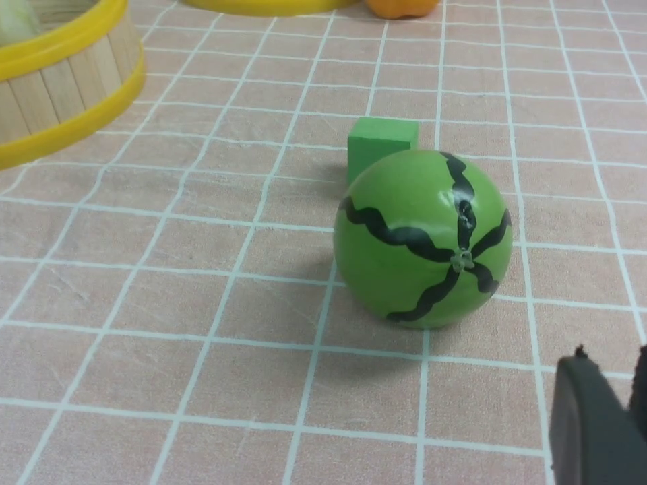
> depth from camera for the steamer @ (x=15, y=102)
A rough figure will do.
37 centimeters
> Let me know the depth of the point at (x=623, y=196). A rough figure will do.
34 centimeters
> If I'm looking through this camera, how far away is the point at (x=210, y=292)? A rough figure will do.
31 centimeters
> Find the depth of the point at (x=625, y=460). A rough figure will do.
8 centimeters
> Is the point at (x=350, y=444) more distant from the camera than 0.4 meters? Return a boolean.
False
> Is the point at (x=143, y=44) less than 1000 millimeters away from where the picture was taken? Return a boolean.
True
